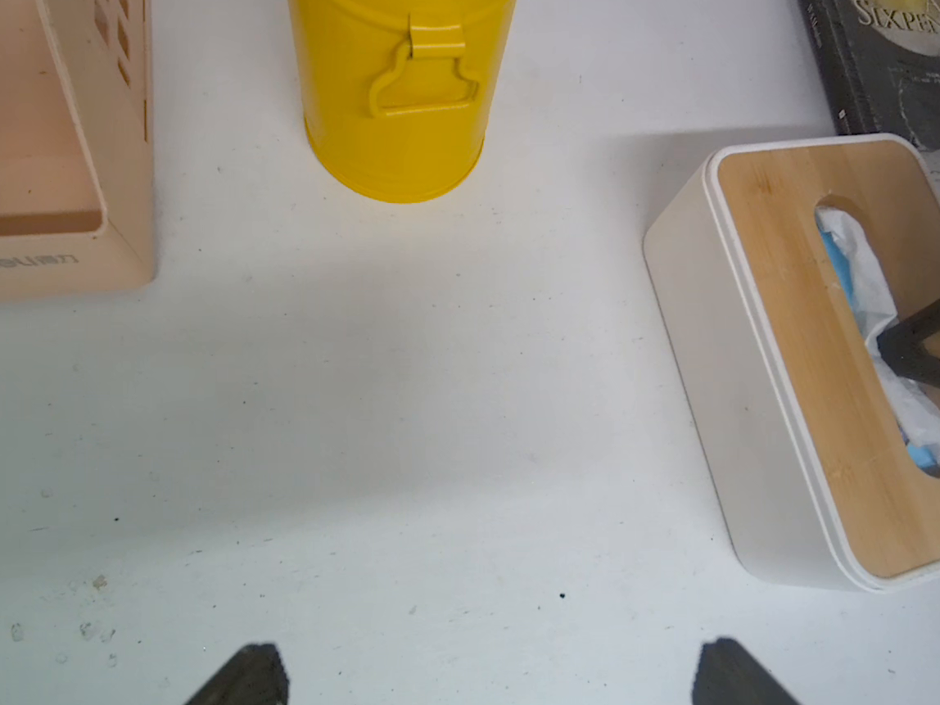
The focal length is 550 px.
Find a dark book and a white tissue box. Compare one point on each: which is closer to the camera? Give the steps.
Dark book: at (908, 22), depth ≈ 37.1 cm
White tissue box: at (720, 399), depth ≈ 24.9 cm
Depths: 24.9 < 37.1
Closer to the camera: white tissue box
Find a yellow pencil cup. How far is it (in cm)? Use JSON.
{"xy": [397, 68], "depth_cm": 18.9}
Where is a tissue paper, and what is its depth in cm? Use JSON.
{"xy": [866, 287], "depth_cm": 23.5}
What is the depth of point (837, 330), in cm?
22.4
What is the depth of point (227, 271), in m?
0.25
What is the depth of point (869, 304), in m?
0.23
